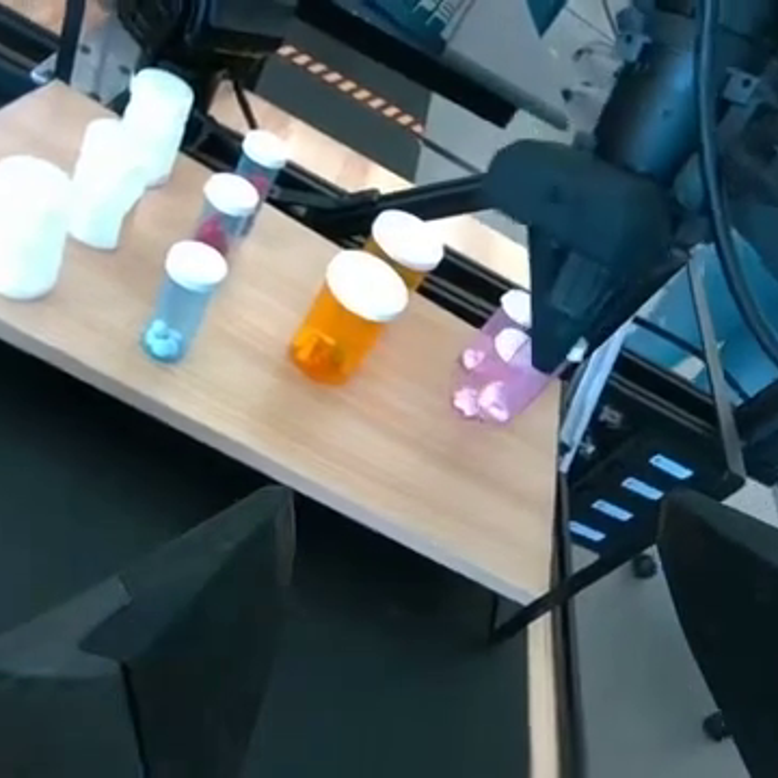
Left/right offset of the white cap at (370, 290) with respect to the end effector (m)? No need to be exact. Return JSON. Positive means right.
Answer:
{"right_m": -0.04}
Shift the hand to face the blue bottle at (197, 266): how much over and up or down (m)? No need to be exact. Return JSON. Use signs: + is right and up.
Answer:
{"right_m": -0.11, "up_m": 0.00}
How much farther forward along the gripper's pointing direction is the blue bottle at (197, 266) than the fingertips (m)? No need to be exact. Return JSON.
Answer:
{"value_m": 0.22}
